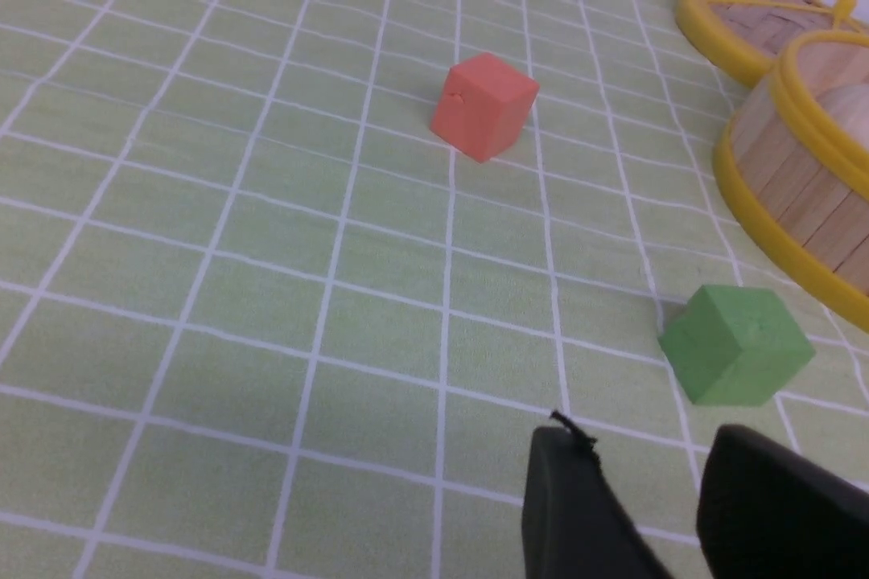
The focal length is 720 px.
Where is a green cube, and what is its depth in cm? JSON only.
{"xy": [735, 343], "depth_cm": 26.9}
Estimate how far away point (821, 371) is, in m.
0.322
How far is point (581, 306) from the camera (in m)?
0.312
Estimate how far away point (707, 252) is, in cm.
36.8
